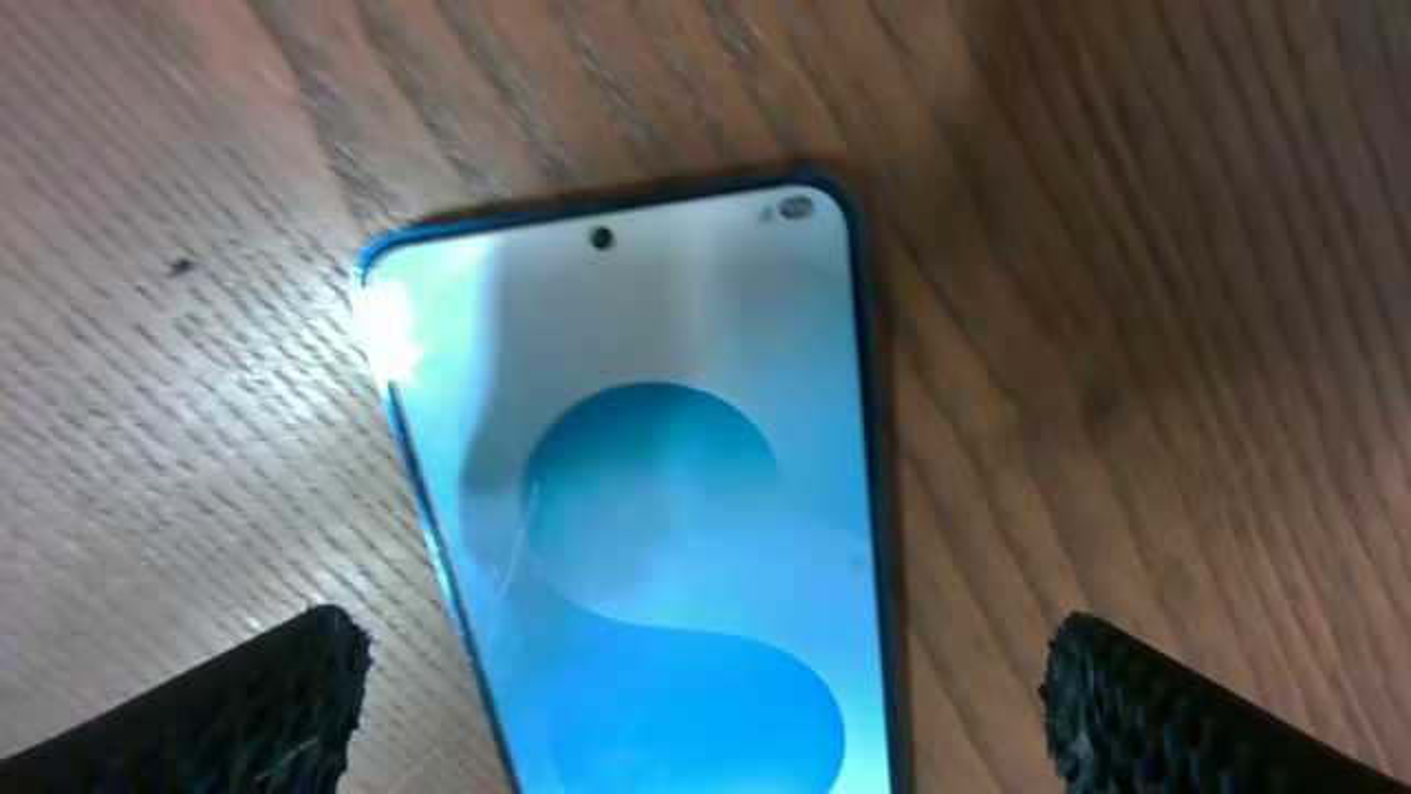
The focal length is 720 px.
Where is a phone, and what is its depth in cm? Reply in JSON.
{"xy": [620, 345], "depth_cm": 11.1}
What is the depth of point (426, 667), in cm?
13.7
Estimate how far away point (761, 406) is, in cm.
11.6
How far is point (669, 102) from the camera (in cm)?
10.7
